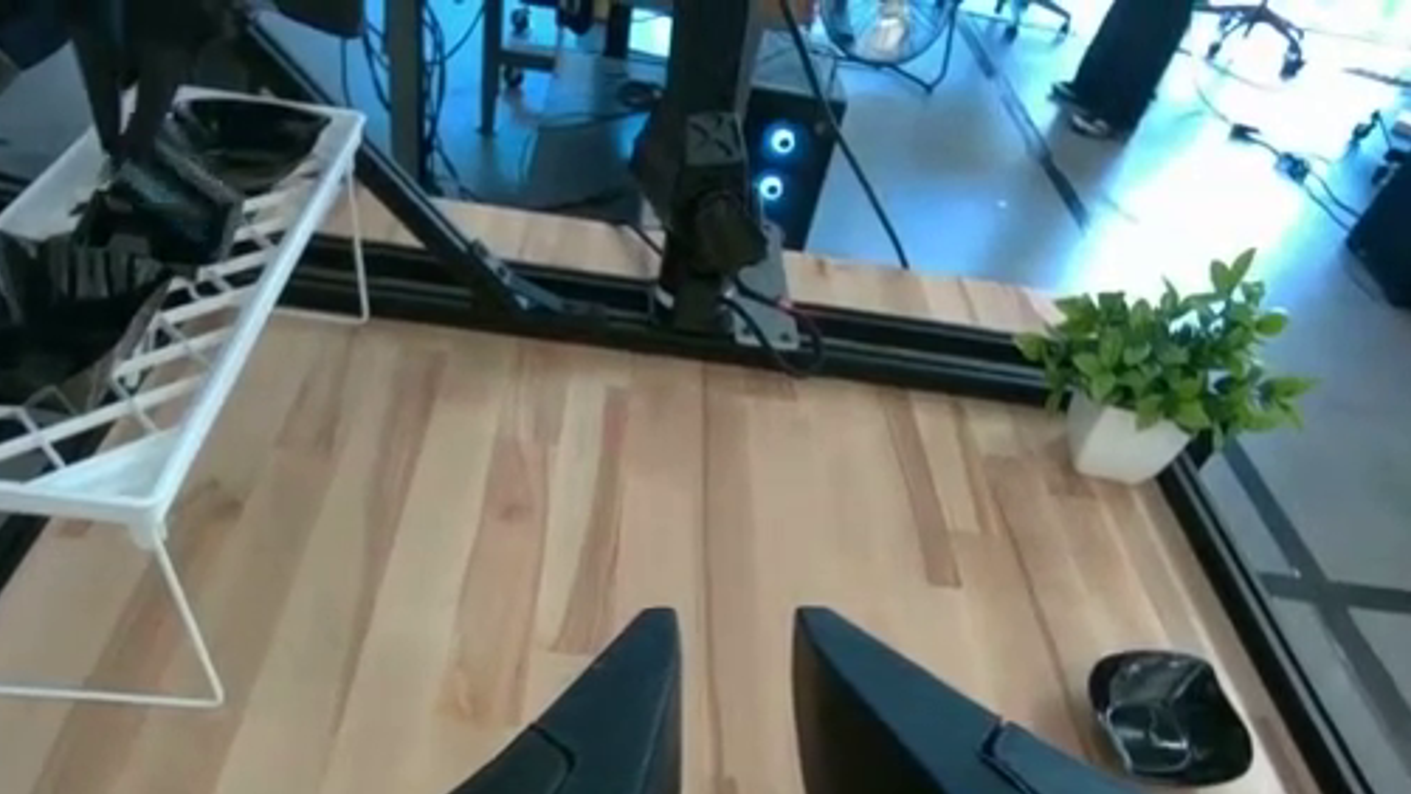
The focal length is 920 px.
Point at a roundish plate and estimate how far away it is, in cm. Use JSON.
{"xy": [1170, 713], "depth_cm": 51.5}
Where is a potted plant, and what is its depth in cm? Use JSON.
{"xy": [1170, 367], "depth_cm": 58.8}
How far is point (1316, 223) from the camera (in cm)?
335.9
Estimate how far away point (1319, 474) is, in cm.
223.9
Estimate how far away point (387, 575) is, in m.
0.515
